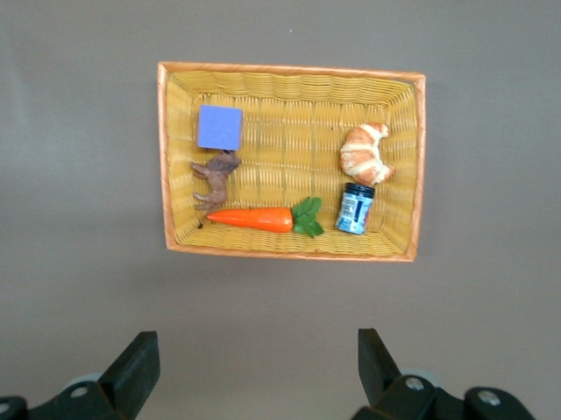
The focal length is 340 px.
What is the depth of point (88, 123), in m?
0.564
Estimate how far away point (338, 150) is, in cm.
56.6
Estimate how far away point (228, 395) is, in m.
0.625
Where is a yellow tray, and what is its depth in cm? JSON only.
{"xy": [289, 249], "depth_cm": 53.8}
